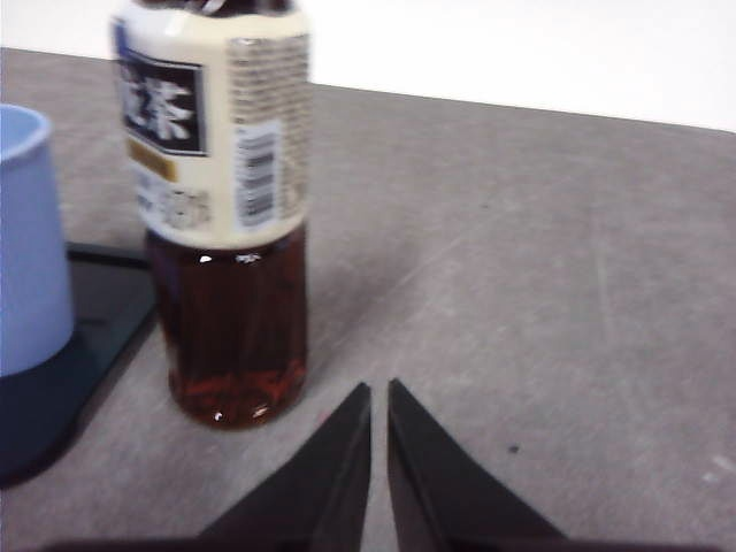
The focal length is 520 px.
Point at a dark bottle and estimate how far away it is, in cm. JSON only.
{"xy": [224, 220], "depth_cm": 17.6}
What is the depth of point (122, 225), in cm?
36.3
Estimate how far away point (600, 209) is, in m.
0.458
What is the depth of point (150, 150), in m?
0.166
